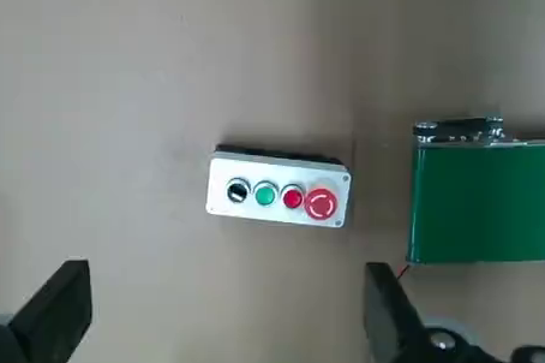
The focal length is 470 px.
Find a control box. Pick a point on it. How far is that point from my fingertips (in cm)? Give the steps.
Where the fingertips would meet: pixel (230, 269), depth ~ 15.6 cm
Control box: pixel (257, 184), depth ~ 55.8 cm
Ahead = object depth - fingertip depth = 55.8 - 15.6 = 40.2 cm
Right of the fingertips ~ 1.1 cm
Down from the fingertips ~ 2.8 cm
Distance = sqrt(ahead**2 + right**2 + down**2) = sqrt(40.2**2 + 1.1**2 + 2.8**2) = 40.3 cm
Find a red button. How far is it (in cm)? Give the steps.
Location: (321, 202)
Opposite edges: (305, 204), (336, 204)
Size in the image = 336 - 305 = 31 px
Real size ~ 3.7 cm
Distance from the camera = focal length * real size / size in the image = 470 * 3.7 / 31 = 56.1 cm
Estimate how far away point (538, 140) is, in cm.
62.4
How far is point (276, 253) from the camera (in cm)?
65.0
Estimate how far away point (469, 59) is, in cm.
60.4
